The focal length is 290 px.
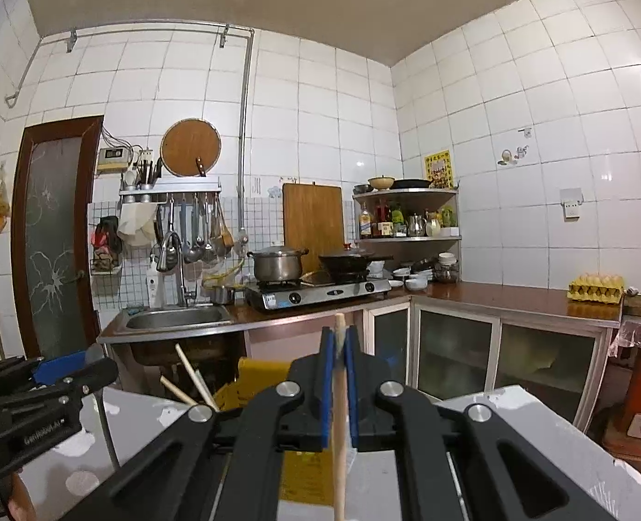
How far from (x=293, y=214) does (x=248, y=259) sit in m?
0.399

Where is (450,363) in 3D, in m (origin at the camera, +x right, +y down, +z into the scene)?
(0.682, 0.549, 1.330)

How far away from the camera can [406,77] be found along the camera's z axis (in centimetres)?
208.8

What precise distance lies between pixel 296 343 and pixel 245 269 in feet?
2.047

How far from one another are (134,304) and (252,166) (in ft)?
3.562

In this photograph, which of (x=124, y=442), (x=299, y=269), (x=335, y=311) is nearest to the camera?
(x=124, y=442)

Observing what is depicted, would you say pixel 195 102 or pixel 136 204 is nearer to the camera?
pixel 136 204

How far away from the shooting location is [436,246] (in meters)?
1.971

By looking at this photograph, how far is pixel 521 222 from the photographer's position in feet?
4.596

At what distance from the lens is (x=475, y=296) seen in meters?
1.317

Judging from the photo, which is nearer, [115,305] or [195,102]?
[115,305]

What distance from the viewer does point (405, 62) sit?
2053 mm

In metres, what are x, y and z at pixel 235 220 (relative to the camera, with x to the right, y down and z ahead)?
(-0.505, -0.235, 1.629)

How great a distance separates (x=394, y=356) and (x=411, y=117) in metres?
1.888

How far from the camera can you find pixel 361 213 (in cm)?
204.1

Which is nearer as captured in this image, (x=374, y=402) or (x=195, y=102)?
(x=374, y=402)

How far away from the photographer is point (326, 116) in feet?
6.298

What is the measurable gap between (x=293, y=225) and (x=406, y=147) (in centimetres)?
123.0

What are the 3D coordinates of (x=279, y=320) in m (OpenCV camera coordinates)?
(-0.171, 0.246, 1.150)

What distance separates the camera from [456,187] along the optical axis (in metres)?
1.819

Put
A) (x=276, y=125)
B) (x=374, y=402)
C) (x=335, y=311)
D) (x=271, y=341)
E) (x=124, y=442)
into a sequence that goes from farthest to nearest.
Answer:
(x=276, y=125) > (x=335, y=311) > (x=271, y=341) > (x=124, y=442) > (x=374, y=402)

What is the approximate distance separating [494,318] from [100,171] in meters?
2.168

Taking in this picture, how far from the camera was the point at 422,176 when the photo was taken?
2089 mm
